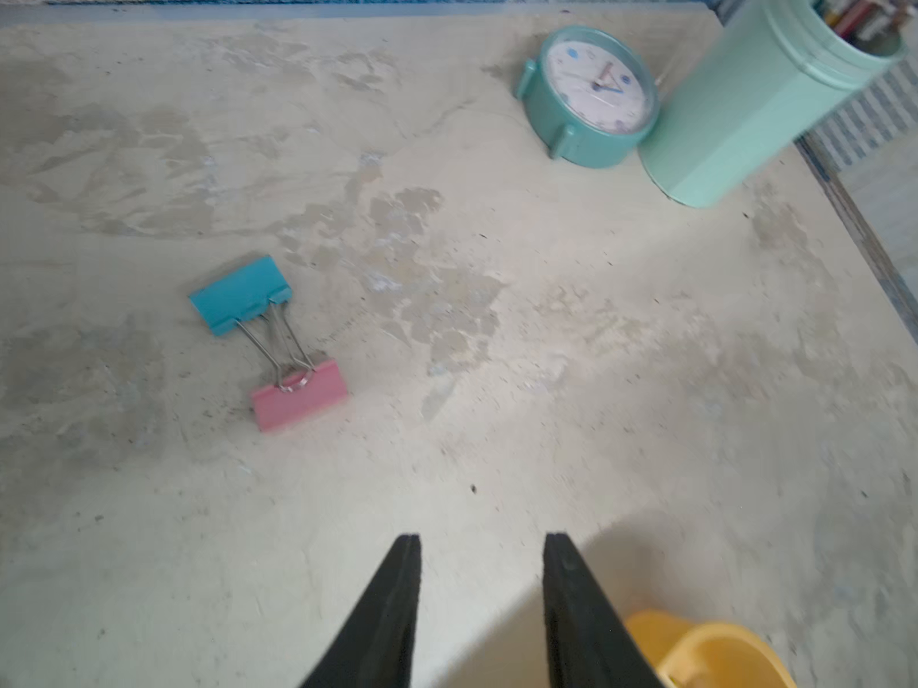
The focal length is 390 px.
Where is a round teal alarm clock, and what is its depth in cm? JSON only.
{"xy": [585, 92], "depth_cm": 34.8}
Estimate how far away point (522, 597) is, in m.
0.244
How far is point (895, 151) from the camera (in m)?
0.433
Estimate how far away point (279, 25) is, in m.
0.319
